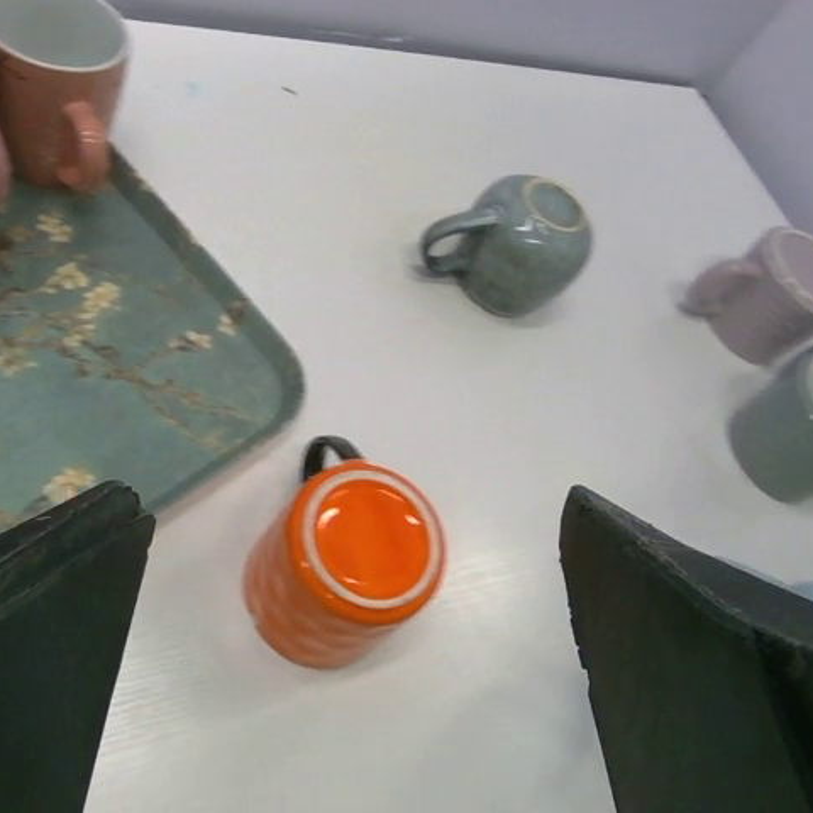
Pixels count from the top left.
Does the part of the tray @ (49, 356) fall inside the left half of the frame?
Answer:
yes
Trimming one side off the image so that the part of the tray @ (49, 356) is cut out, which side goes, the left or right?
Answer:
left
